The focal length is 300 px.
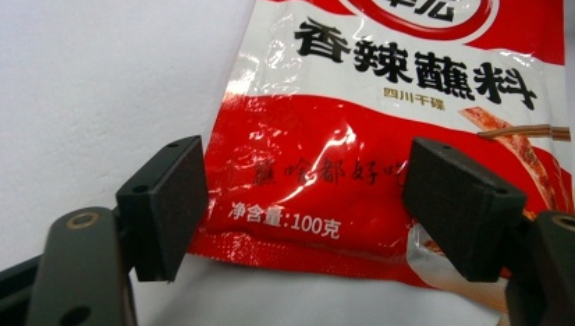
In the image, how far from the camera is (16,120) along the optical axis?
118 millimetres

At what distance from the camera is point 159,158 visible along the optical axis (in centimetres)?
8.4

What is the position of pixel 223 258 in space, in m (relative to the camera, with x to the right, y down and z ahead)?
(-0.022, 0.033, 0.105)

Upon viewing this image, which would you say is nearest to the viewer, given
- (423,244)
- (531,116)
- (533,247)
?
(533,247)

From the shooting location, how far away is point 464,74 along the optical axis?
138 mm

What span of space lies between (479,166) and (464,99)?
0.204ft

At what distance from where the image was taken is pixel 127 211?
0.224 ft

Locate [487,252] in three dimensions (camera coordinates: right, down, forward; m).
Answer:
(0.049, 0.022, 0.073)

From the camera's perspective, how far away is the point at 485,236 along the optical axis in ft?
0.235

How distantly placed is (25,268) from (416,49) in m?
0.159

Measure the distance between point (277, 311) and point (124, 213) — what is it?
0.064 meters

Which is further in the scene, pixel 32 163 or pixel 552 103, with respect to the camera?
pixel 552 103

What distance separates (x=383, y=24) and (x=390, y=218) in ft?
0.313

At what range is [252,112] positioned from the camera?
0.398 ft

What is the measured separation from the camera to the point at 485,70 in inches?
5.51

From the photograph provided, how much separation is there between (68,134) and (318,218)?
103 millimetres

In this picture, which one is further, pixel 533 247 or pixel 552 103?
pixel 552 103

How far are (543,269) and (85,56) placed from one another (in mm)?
172

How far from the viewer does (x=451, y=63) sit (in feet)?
0.462

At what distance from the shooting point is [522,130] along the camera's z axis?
0.124 metres

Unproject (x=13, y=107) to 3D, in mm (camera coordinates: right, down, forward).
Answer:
(-110, -22, 120)

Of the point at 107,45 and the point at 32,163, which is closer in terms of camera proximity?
the point at 32,163

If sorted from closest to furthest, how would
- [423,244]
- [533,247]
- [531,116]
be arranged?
[533,247] → [423,244] → [531,116]
